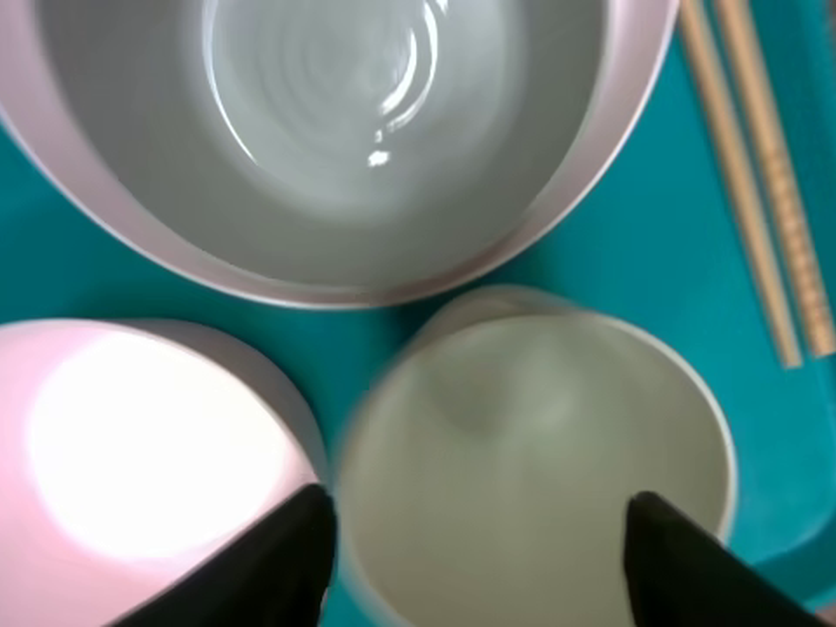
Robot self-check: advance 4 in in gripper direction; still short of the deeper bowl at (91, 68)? No
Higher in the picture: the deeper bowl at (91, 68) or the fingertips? The deeper bowl at (91, 68)
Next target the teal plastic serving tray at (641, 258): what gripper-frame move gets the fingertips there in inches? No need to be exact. Right by 2 in, up by 0 in, forward by 4 in
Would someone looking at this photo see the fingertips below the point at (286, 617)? No
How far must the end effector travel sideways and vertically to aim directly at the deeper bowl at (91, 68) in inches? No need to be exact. Left by 3 in, up by 3 in
